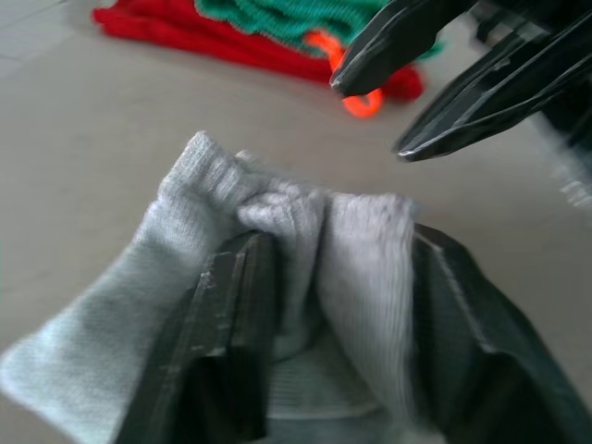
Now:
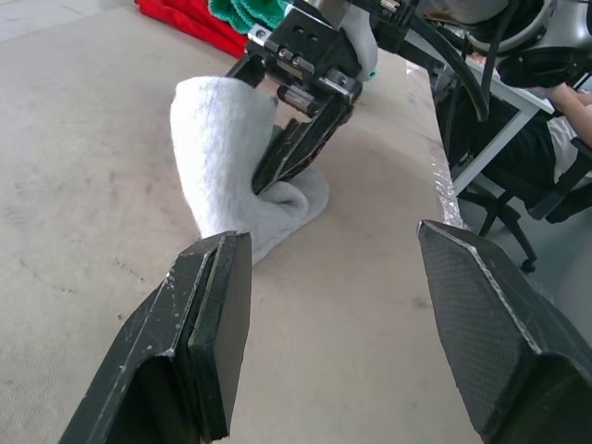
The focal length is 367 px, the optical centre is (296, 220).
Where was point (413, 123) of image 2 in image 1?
hidden
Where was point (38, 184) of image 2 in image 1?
out of view
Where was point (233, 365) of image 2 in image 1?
on the gripper
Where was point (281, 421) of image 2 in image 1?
out of view
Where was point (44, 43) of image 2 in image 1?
out of view
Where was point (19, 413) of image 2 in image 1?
out of view
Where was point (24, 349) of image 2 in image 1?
out of view
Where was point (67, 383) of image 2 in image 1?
out of view
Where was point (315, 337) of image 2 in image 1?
out of view
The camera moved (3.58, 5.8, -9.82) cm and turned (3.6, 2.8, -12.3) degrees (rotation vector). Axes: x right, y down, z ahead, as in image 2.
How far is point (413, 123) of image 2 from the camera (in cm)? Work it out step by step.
Same point in image 1: hidden, so can't triangulate
Depth by eye ≈ 43.4 cm
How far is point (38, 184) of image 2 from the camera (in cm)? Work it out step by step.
Same point in image 1: out of view, so can't triangulate
Depth by eye ≈ 17.3 cm
